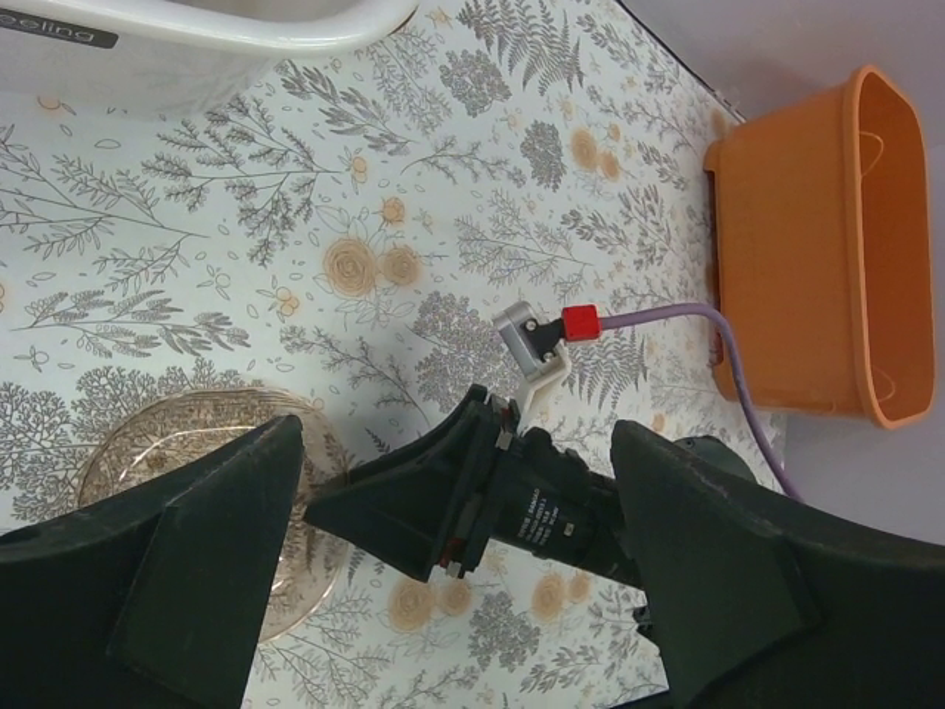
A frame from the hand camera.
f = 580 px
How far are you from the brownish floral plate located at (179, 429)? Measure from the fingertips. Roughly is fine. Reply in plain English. Around 227 mm, I'd say.
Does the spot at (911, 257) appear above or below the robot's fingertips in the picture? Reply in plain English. The spot at (911, 257) appears above the robot's fingertips in the picture.
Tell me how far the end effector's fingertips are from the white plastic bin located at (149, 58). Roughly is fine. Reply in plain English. Roughly 201 mm.
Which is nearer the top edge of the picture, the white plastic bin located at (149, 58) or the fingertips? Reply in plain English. The white plastic bin located at (149, 58) is closer to the top edge than the fingertips.
